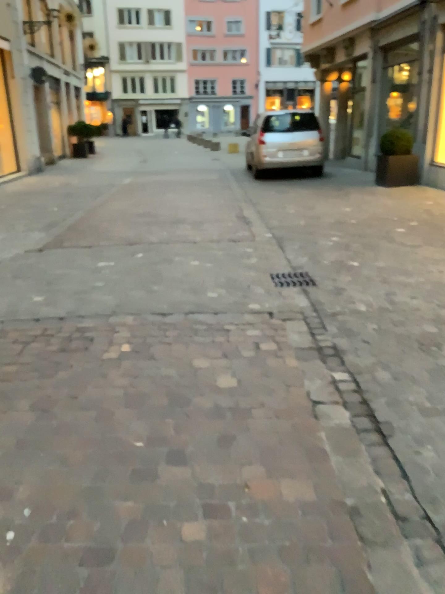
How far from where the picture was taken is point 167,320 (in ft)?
11.5

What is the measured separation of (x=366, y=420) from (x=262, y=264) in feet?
8.81

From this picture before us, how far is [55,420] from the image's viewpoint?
7.69 feet

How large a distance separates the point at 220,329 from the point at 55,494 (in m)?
1.66

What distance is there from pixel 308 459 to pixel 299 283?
7.76ft

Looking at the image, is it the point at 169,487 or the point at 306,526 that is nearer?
the point at 306,526

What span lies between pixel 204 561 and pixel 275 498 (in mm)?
377

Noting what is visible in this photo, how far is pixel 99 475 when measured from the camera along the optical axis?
1.96 m

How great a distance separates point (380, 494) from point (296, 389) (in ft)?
2.62

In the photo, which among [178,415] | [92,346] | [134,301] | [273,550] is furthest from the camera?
[134,301]

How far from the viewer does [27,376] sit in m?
2.77

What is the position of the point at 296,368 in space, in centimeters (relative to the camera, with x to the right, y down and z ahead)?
(42, 44, 280)

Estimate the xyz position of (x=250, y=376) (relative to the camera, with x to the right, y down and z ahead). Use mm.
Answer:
(158, 467, 2721)

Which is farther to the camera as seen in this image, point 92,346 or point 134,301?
point 134,301

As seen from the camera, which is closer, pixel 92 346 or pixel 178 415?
pixel 178 415

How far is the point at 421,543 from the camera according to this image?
1.63 m

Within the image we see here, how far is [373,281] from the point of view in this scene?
423cm

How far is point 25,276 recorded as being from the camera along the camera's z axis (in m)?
4.74

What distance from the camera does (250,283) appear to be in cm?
429

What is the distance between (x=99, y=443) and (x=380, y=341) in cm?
181

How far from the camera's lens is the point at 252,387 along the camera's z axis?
8.54 ft

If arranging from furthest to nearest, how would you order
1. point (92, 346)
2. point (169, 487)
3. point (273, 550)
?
point (92, 346) > point (169, 487) > point (273, 550)

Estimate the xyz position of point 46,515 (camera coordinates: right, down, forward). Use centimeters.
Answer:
(-62, 80, 177)
